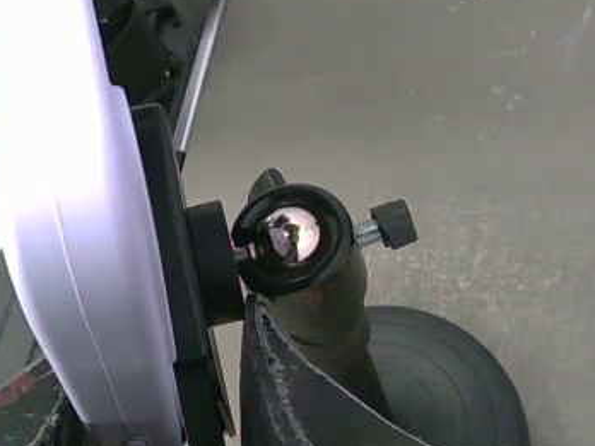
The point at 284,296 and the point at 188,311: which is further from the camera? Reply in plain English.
Ranking the point at 284,296 and the point at 188,311 by depth, the farther comes out as the point at 284,296.
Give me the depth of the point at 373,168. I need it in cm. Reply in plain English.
In this image, the depth of the point at 373,168 is roughly 36.2 cm.
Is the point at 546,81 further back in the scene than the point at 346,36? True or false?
False
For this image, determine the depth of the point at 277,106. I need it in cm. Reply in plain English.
From the viewpoint of this photo, the point at 277,106 is 40.4 cm away.
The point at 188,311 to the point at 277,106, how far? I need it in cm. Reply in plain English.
A string stretched from the point at 188,311 to the point at 277,106 would measure 29.9 cm.
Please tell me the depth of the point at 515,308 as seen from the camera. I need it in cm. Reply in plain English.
The range from the camera to the point at 515,308 is 30.4 cm.
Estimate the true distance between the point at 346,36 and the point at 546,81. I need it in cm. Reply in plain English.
Between the point at 346,36 and the point at 546,81, the distance is 11.9 cm.
